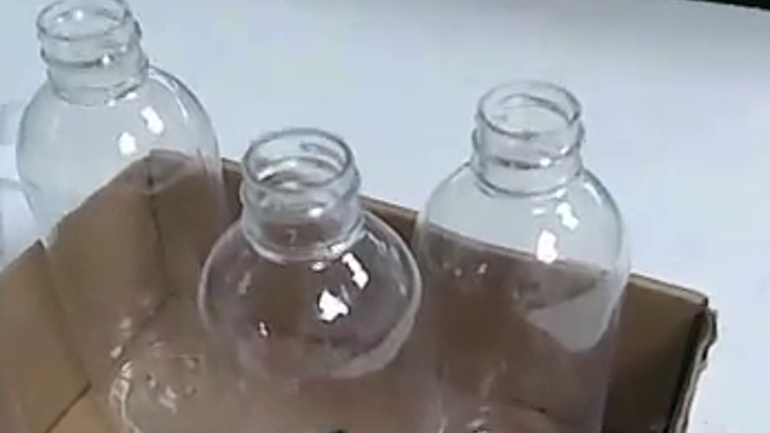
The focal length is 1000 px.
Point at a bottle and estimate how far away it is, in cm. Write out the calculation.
Position in the image: (120, 163)
Endpoints: (48, 250), (222, 197)
Span in the image = √((222 - 48)² + (250 - 197)²) = 182 px
Actual span ≈ 4.0 cm
Depth = focal length · actual span / span in the image = 1000 · 4.0 / 182 = 22.0 cm
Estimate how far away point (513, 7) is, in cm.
44.5
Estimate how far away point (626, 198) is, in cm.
34.8
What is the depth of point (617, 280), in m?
0.201
